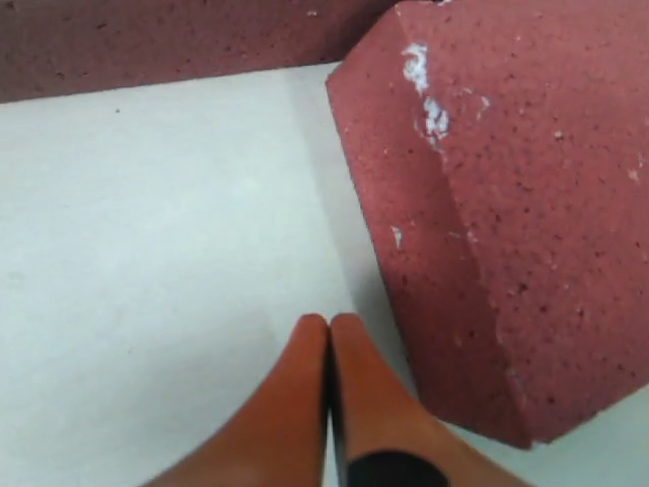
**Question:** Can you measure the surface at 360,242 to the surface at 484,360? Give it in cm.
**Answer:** Just about 5.5 cm.

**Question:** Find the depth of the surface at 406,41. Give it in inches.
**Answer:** Roughly 5.1 in.

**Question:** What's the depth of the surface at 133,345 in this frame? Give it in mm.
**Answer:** 140 mm from the camera.

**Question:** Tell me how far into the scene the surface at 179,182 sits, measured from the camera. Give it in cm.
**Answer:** Estimated at 15.0 cm.

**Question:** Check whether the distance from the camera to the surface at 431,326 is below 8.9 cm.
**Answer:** Nope.

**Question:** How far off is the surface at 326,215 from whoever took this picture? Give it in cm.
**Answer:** About 16.6 cm from the camera.

